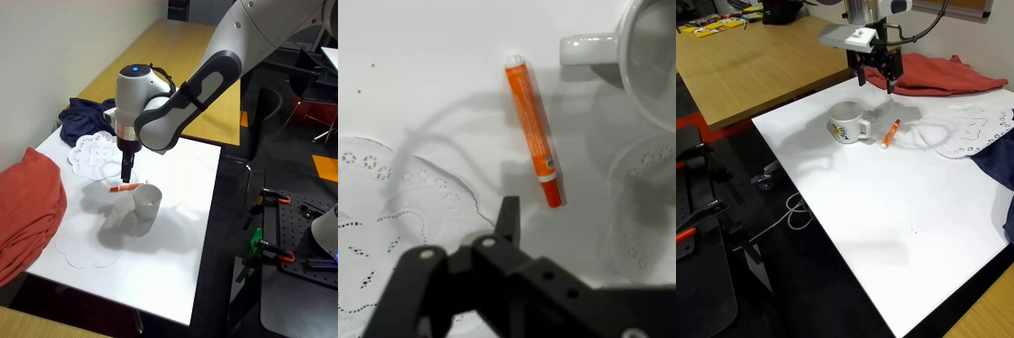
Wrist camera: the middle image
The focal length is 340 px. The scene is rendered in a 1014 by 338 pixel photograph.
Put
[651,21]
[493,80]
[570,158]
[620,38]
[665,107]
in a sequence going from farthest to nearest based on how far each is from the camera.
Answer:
[570,158], [493,80], [651,21], [665,107], [620,38]

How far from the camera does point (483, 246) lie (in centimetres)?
11.4

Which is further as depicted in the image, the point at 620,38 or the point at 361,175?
the point at 361,175

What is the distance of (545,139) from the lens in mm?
285

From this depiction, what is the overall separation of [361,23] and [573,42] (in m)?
0.171

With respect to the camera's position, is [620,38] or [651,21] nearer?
[620,38]

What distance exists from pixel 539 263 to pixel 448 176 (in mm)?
227

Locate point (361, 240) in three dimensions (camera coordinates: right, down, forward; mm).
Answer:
(-135, 67, 340)

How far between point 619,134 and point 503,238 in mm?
190

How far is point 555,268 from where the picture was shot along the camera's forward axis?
0.094 meters

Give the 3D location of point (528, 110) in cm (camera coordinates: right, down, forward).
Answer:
(1.7, -4.6, 27.2)

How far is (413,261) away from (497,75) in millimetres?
196

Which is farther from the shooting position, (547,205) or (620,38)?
(547,205)

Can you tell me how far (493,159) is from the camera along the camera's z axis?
0.305m

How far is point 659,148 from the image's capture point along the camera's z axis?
280 mm

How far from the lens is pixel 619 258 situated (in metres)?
0.334

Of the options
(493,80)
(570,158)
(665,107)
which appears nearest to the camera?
(665,107)

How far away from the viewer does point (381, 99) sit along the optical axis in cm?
29.5

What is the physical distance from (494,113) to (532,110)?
0.110ft

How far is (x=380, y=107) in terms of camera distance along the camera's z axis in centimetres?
29.8

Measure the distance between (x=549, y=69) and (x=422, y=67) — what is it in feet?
0.325

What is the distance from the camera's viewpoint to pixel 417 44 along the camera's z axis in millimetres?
273

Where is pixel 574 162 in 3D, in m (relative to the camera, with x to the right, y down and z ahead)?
(0.059, -0.006, 0.297)
